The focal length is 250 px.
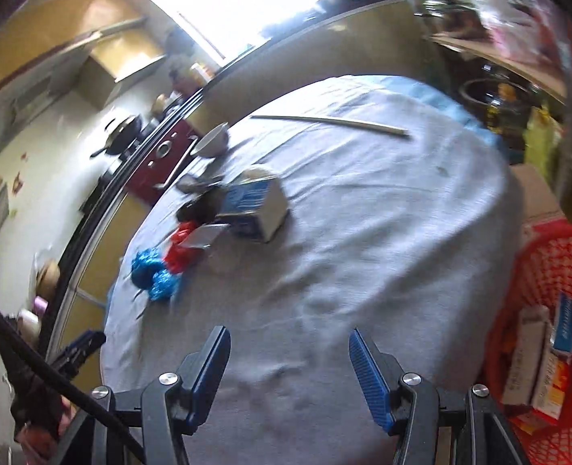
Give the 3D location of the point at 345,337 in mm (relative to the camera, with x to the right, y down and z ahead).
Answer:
(44, 76, 168)

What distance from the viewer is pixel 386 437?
0.106 meters

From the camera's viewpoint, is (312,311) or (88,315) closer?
(312,311)

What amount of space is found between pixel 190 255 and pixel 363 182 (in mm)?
254

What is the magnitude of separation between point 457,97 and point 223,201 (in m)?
1.007

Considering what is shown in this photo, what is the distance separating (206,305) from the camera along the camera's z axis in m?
0.286

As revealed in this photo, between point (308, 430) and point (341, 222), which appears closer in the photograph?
point (308, 430)

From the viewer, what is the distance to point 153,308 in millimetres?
365

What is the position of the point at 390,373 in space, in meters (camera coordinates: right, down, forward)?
(0.038, 0.050, 0.074)

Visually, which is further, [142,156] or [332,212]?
[142,156]

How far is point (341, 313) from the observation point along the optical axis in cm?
18.2

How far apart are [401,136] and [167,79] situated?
89.68 inches

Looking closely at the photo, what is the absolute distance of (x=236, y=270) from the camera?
292 millimetres

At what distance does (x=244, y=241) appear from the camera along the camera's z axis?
0.316 metres

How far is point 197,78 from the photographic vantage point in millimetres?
1670

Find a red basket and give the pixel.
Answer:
[566,263]

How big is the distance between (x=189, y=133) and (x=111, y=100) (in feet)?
2.962

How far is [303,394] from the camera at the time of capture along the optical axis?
0.157m
